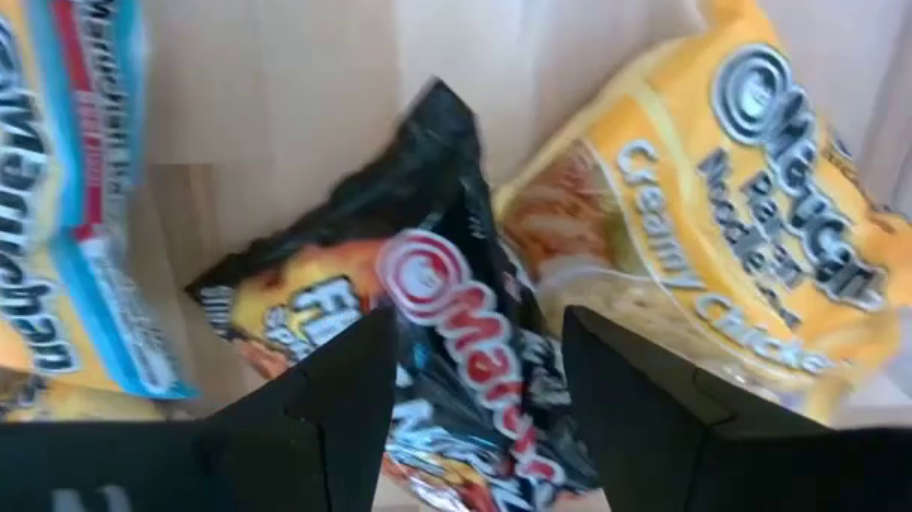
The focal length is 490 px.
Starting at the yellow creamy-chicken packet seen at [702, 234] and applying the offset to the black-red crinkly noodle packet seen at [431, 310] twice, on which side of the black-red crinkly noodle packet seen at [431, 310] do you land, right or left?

Left.

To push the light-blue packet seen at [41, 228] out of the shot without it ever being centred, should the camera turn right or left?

Right.

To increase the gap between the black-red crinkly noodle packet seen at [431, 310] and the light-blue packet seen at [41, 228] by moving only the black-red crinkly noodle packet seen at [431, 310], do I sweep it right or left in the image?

Right.

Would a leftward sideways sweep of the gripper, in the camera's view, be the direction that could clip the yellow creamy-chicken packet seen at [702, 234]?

No.

